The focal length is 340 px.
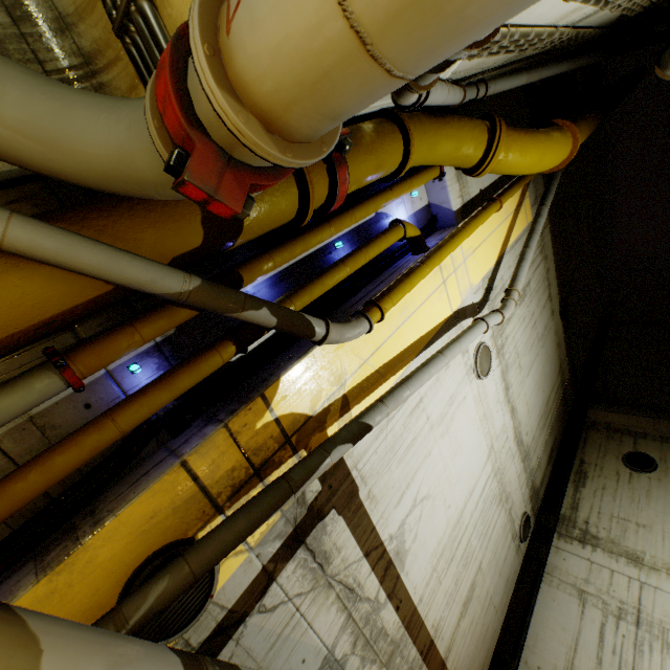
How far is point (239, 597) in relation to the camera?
3352 mm

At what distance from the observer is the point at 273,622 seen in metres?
3.64

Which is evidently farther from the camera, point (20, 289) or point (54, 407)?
point (54, 407)

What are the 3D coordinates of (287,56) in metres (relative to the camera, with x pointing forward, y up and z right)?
(0.96, 0.80, -0.14)

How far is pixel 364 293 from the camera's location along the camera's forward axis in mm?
4992

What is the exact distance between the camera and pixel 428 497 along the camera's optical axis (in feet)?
19.2

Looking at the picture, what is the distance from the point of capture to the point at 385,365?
494 centimetres

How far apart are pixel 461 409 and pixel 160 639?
5627mm

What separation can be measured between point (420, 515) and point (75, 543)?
4.88 meters

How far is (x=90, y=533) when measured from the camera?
250 cm

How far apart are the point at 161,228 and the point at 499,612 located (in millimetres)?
11028

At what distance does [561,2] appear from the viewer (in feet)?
11.9

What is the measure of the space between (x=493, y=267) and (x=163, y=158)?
24.9ft

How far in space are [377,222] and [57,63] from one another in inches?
161

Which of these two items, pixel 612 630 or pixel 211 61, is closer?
pixel 211 61

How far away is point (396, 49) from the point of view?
0.86 metres

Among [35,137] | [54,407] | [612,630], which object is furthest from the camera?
[612,630]

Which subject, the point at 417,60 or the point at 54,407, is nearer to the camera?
the point at 417,60

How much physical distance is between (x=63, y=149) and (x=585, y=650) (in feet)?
40.5

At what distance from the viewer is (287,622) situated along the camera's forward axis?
377 cm

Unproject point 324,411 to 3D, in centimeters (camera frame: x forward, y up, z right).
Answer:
(410, -94, -13)

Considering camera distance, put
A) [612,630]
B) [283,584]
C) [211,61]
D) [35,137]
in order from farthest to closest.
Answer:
[612,630], [283,584], [35,137], [211,61]

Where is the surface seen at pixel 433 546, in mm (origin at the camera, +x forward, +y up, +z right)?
(6004, -3799, 1773)
